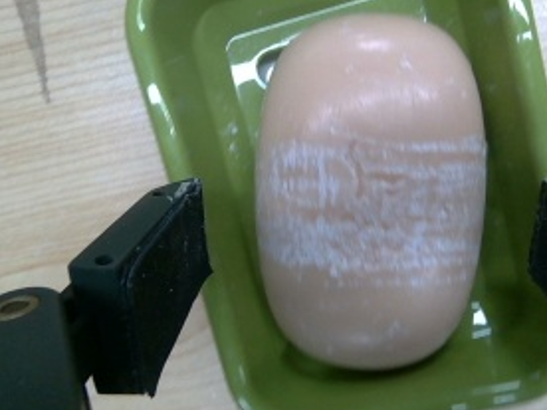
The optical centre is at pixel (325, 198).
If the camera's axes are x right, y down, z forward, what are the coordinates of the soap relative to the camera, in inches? (0.4, 0.0, 3.3)
